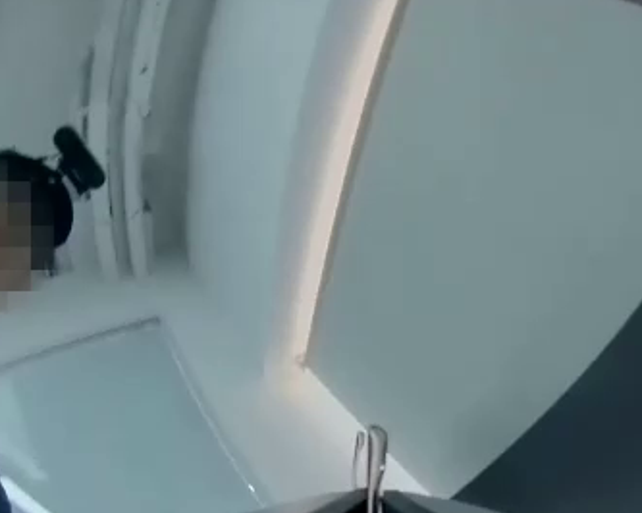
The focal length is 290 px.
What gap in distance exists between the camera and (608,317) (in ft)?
1.083

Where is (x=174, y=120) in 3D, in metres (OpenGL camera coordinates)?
(-0.708, 0.678, -1.398)

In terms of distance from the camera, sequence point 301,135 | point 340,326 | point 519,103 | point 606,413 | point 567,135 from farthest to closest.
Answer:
point 340,326
point 301,135
point 519,103
point 567,135
point 606,413

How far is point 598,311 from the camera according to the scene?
344 mm

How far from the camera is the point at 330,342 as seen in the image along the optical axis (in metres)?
0.903

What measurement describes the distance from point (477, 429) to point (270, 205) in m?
0.789

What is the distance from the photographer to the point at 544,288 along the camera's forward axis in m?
0.421

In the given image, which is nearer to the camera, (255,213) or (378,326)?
(378,326)

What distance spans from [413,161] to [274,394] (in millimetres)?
828

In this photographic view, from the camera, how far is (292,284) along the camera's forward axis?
899 mm

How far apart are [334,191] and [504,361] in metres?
0.620

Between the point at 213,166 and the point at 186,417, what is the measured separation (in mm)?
928

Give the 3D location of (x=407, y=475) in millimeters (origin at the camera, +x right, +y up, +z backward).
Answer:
(243, -638, -663)

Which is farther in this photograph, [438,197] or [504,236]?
[438,197]

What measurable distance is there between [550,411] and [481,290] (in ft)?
0.918

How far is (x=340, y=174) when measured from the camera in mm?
825

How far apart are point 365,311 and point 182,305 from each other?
2.951 feet

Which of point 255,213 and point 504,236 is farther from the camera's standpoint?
point 255,213

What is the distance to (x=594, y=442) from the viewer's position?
22.1 cm

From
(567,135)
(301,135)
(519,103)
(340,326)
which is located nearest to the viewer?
(567,135)

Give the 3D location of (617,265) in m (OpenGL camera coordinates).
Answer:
(0.462, 0.022, -0.327)

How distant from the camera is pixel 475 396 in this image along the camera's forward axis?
0.520 metres

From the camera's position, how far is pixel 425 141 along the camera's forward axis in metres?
0.615
